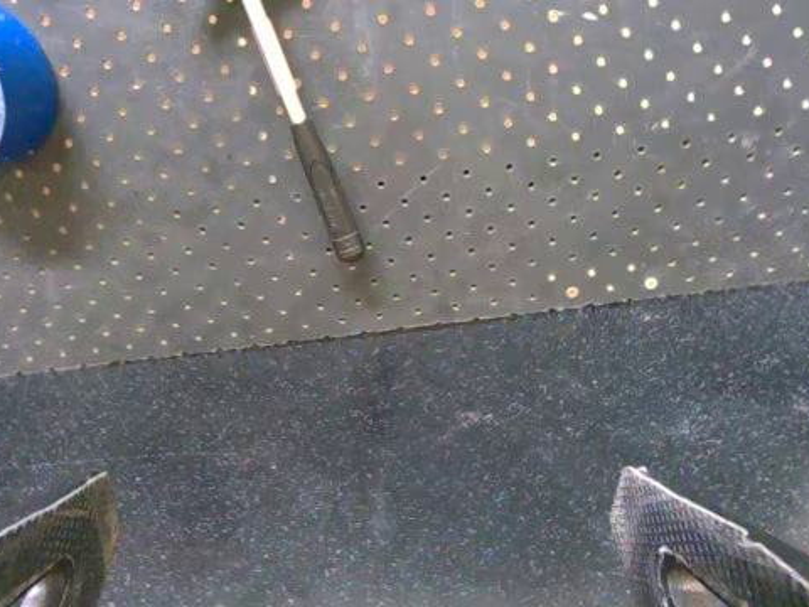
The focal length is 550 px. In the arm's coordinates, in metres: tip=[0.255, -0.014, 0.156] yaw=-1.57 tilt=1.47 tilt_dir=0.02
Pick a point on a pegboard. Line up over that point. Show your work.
Pegboard: pixel (599, 152)
Where the gripper would land: below the picture
Gap right in the picture ≈ 0.128 m
Gap up in the picture ≈ 0.259 m
Picture right, in the arm's axes = (cos(yaw), sin(yaw)) = (cos(-1.57), sin(-1.57)) = (0.001, -1.000)
Picture up, in the arm's axes = (-sin(yaw), cos(yaw)) = (1.000, 0.001)
Move = gap right × picture right + gap up × picture up = 0.128 × (0.001, -1.000) + 0.259 × (1.000, 0.001) = (0.259, -0.128) m
Target = tip + move = (0.255, -0.014) + (0.259, -0.128) = (0.514, -0.142) m
Length of the move = √(0.259² + (-0.128)²) = 0.289 m
Lined up to begin with (within 0.02 m)? 0.289 ≥ 0.02, so no
